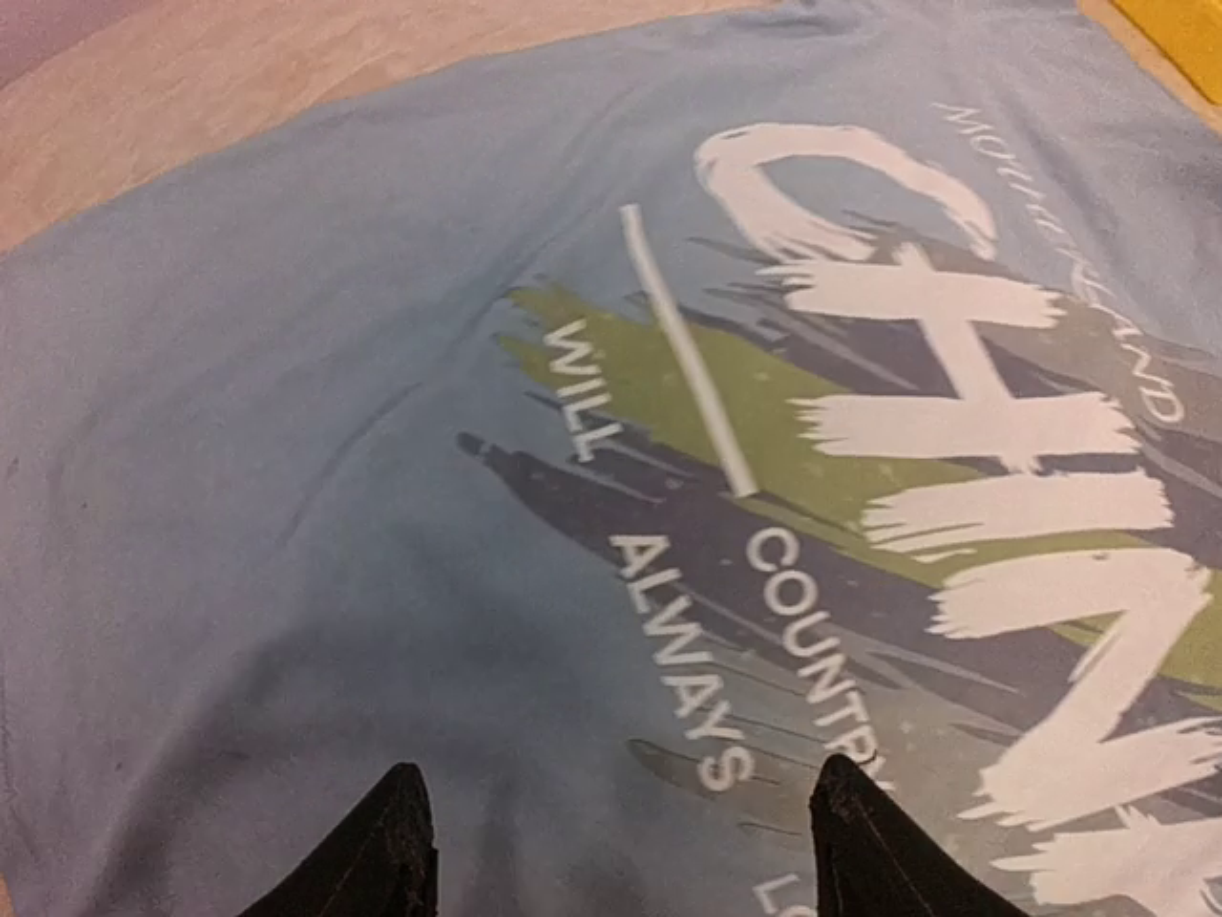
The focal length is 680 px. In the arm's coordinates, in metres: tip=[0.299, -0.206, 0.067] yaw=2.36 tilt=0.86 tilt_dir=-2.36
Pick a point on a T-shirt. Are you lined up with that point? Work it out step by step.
T-shirt: at (613, 428)
Where the gripper would land if lowered straight down: (617, 772)
Offset right in the picture ≈ 0.000 m
Offset up in the picture ≈ 0.086 m
Picture right, in the arm's axes = (cos(yaw), sin(yaw)) = (cos(2.36), sin(2.36)) = (-0.710, 0.704)
Picture up, in the arm's axes = (-sin(yaw), cos(yaw)) = (-0.704, -0.710)
Move = offset right × picture right + offset up × picture up = 0.000 × (-0.710, 0.704) + 0.086 × (-0.704, -0.710) = (-0.061, -0.061) m
Target = tip + move = (0.299, -0.206) + (-0.061, -0.061) = (0.238, -0.267) m
Length of the move = √((-0.061)² + (-0.061)²) = 0.086 m
Lined up (within 0.02 m)? 0.086 ≥ 0.02, so no
